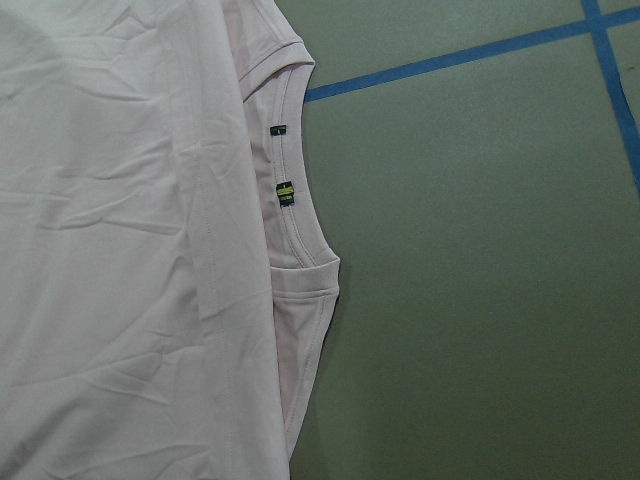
The range offset of the spot at [69, 266] beyond the spot at [547, 355] is 87 mm.
A string stretched from the spot at [547, 355] to the spot at [69, 266] would measure 348 mm.
The distance between the camera and the spot at [320, 71] comes out to 351 mm.
A straight line from the spot at [350, 110] to the spot at [204, 446] would be 256 mm long.
